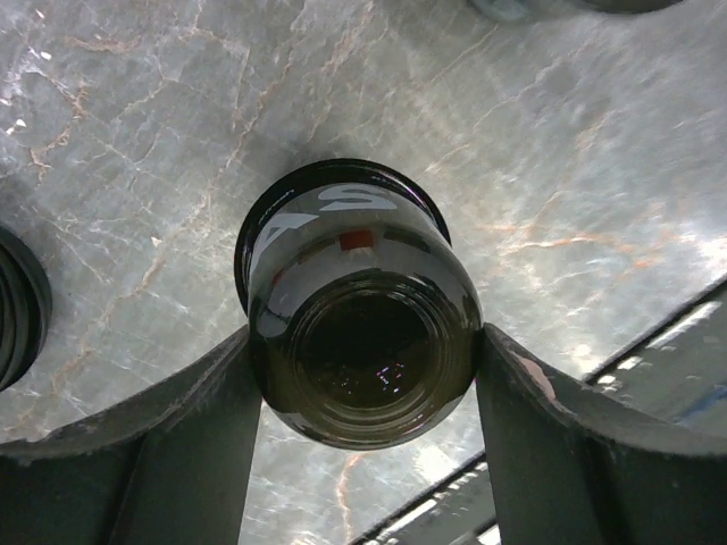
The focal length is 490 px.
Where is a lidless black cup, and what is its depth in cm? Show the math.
Position in the image: (356, 290)
Edges: (249, 325), (470, 280)
Span in the image = √((470 - 249)² + (325 - 280)²) = 226 px
Actual span ≈ 6.0 cm
Distance from the camera = focal length × actual span / span in the image = 490 × 6.0 / 226 = 13.0 cm
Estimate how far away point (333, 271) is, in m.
0.12
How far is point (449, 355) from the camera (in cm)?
12.8
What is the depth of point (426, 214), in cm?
18.1
